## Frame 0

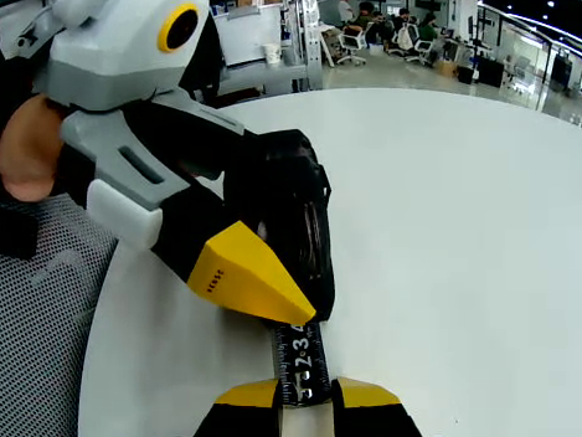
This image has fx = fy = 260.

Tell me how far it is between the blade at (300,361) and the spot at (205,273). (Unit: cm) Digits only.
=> 5.8
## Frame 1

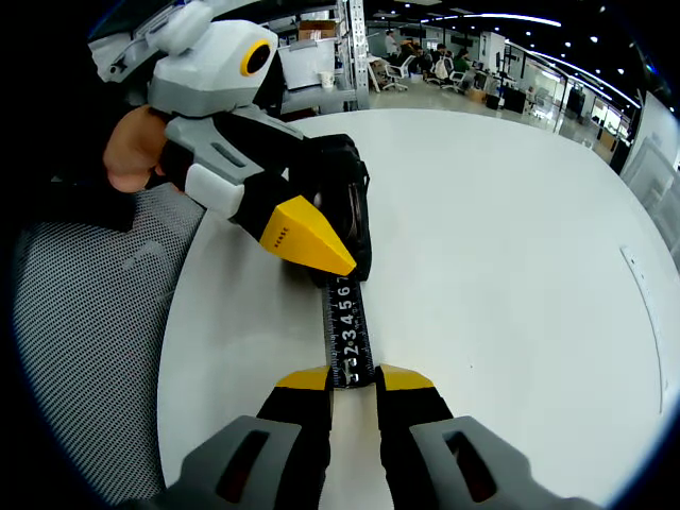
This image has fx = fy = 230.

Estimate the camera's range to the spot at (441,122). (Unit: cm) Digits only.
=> 35.5
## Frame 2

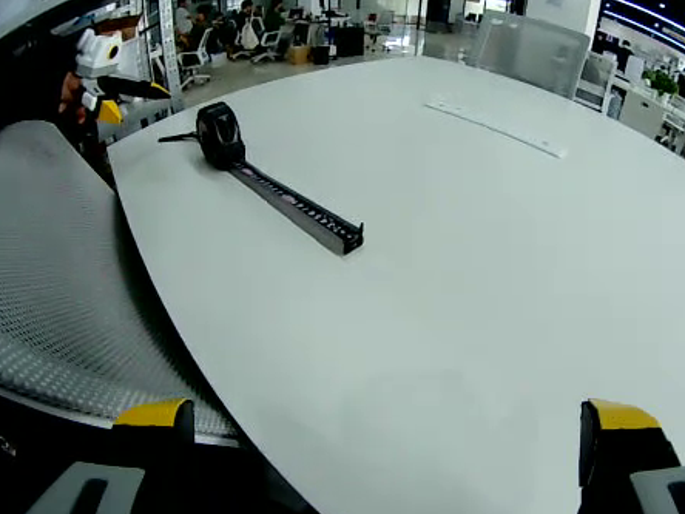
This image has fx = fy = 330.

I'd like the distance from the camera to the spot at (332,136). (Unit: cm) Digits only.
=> 51.6
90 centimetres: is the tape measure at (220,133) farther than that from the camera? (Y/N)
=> N
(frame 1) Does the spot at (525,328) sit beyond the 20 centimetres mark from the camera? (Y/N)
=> N
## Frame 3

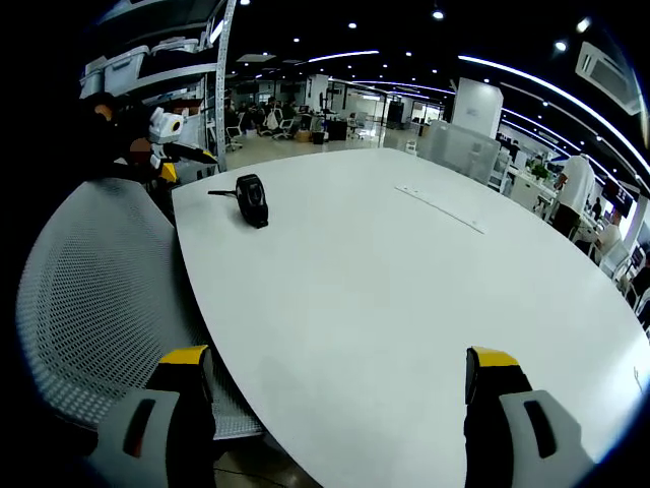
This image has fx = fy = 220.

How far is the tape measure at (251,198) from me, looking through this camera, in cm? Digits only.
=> 38.5
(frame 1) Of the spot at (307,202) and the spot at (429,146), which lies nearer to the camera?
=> spot at (307,202)
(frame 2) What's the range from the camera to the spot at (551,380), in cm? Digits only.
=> 20.2
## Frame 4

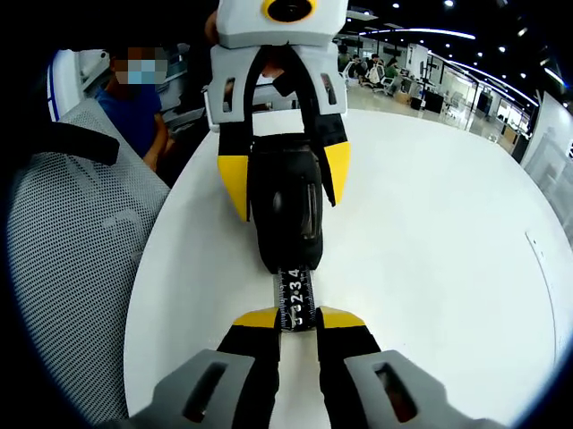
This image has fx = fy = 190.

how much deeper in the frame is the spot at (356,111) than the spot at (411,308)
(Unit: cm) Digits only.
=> 30.3
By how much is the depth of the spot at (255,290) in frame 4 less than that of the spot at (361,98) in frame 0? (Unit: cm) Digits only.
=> 25.9
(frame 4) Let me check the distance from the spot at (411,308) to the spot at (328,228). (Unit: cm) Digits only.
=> 10.4
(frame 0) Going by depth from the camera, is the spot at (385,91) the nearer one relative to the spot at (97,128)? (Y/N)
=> N
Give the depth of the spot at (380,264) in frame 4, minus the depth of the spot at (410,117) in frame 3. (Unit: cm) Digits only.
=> -485.6
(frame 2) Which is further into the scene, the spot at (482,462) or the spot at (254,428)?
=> spot at (254,428)
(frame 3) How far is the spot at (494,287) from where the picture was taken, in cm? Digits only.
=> 32.0
